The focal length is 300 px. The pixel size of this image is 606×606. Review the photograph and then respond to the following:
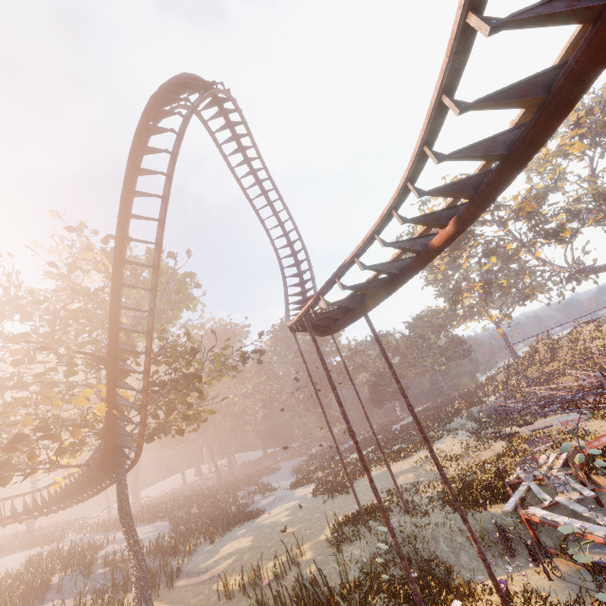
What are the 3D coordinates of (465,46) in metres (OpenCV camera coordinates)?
(1.86, -2.93, 3.46)

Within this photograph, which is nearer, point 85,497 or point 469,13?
point 469,13

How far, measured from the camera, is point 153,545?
22984mm

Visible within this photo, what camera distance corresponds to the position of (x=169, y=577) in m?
16.4

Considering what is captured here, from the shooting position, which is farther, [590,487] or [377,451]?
[377,451]

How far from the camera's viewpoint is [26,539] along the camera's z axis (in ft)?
108

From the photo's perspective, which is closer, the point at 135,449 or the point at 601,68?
the point at 601,68

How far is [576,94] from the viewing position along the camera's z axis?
3475mm

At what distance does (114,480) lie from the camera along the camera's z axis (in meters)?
15.9

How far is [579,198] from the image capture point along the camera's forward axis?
113 ft

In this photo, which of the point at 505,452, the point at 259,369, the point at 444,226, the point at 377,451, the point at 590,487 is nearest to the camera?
the point at 444,226

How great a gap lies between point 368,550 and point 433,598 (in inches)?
150

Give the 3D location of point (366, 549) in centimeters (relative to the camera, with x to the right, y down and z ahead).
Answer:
(274, 1059, 1301)

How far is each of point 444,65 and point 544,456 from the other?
58.9 ft

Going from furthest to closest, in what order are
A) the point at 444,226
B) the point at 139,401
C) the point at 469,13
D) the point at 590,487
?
the point at 139,401
the point at 590,487
the point at 444,226
the point at 469,13

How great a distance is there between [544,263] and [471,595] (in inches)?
1617

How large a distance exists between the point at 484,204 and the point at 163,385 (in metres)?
14.5

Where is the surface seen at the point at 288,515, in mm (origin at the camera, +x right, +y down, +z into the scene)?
(-1090, 15785, 22500)

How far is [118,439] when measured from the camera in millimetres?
14625

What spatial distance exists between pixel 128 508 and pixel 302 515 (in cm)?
1130

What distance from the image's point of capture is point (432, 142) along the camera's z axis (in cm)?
470

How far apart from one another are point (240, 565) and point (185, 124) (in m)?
22.1

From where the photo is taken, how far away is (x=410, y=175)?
525 cm
